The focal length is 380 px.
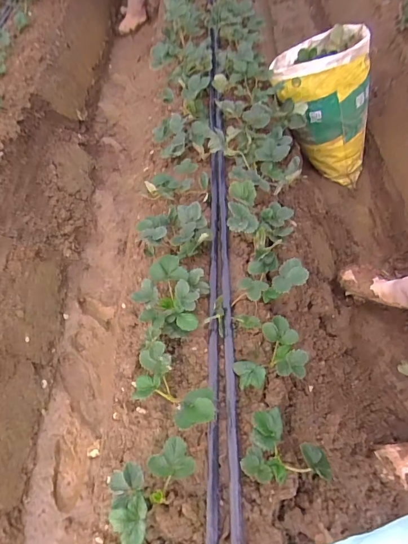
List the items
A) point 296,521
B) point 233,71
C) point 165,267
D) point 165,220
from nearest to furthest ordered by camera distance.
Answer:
1. point 296,521
2. point 165,267
3. point 165,220
4. point 233,71

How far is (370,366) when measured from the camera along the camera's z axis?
1114 mm

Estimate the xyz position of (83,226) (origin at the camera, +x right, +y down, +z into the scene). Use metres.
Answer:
(-0.466, -0.175, 1.466)

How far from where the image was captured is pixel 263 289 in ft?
2.806

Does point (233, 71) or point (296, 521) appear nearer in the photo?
point (296, 521)

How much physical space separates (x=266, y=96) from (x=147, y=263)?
0.720 metres

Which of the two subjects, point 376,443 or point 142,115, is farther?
point 142,115

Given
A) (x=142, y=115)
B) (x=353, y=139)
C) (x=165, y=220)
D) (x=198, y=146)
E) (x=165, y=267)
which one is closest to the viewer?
(x=165, y=267)

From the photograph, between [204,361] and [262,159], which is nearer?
[204,361]

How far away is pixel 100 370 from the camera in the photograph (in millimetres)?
1207

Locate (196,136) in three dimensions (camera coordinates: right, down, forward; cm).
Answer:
(-2.4, -42.1, 118.1)

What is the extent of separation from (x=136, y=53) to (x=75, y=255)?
169.8 centimetres

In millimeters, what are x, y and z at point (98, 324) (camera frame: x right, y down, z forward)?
(-362, 182, 1311)

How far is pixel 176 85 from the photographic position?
138.6 centimetres

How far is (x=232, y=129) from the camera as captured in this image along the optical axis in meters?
1.131

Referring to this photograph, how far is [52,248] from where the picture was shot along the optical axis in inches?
53.21

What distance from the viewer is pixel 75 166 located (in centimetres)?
162.1

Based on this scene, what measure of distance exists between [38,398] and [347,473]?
862mm

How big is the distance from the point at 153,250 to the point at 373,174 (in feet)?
3.351

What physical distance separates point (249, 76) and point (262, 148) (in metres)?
0.370

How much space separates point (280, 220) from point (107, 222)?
2.640ft

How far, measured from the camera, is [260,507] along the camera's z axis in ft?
2.222

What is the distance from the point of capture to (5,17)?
1.841 metres
